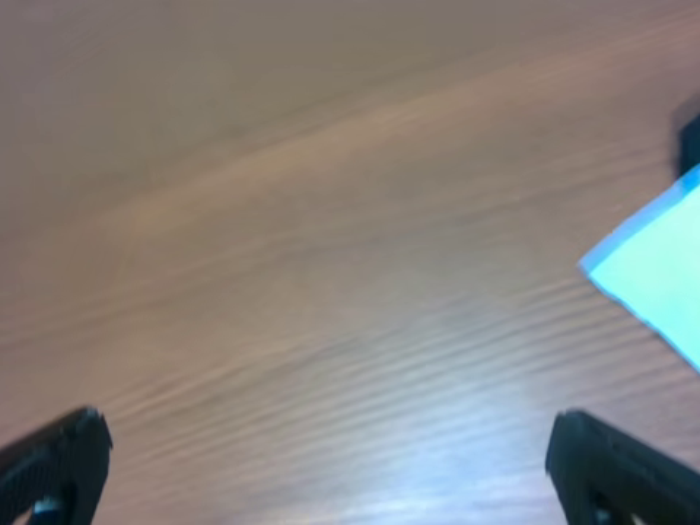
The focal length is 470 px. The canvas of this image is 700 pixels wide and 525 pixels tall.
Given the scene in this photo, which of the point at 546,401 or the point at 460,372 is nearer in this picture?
the point at 546,401

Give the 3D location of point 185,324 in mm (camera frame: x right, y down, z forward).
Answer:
(-154, 58, 436)

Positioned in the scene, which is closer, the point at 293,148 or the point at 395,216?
the point at 395,216

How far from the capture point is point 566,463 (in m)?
0.091

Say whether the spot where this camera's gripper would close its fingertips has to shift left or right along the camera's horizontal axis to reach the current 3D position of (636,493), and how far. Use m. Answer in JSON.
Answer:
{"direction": "right", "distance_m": 0.047}

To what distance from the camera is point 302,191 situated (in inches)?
18.92

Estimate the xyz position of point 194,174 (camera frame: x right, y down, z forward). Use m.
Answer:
(-0.181, -0.103, 0.542)

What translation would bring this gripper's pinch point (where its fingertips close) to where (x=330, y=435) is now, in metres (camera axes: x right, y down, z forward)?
(-0.010, 0.092, 0.252)

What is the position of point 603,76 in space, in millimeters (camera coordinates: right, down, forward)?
(236, -174, 449)

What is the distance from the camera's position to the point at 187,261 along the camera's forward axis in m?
0.476

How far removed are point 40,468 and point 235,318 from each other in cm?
35.7

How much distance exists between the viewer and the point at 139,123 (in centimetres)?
47.5

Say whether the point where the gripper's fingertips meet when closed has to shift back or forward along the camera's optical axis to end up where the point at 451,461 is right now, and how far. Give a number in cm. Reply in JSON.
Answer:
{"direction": "forward", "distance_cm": 22.2}

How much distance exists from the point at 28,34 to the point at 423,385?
431 millimetres

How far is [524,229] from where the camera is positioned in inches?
15.33

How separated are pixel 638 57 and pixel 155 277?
0.513 m

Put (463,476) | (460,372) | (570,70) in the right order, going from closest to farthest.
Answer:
(463,476) < (460,372) < (570,70)

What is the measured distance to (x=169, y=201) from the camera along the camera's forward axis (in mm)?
531

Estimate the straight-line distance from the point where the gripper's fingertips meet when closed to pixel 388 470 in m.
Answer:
0.255

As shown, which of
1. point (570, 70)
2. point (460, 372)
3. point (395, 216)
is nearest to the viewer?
point (460, 372)

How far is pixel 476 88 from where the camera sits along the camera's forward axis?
48.8cm

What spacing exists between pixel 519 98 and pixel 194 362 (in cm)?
39.3

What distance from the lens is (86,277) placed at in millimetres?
506

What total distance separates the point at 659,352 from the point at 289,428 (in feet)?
0.856

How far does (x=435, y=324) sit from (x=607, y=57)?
0.317 metres

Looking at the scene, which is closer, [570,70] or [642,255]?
[642,255]

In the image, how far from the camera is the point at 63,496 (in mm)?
78
